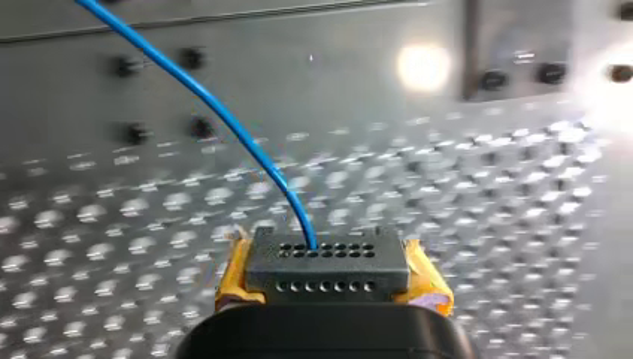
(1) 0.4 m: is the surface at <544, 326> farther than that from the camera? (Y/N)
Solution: N
